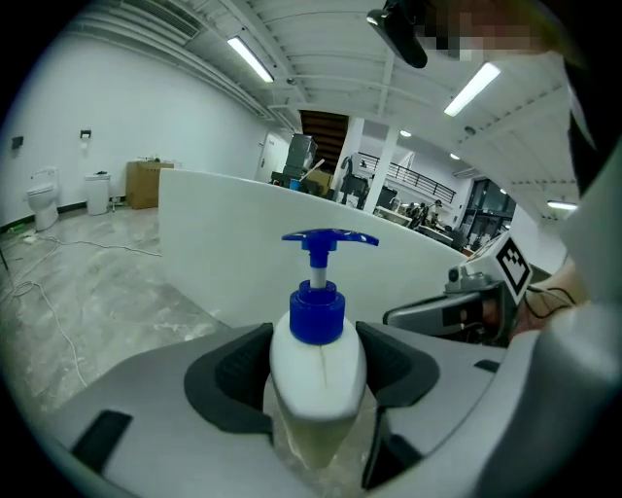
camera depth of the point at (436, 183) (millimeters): 6215
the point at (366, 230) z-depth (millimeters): 293
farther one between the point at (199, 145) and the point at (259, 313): point at (199, 145)
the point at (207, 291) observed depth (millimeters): 495
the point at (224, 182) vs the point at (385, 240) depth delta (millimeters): 49
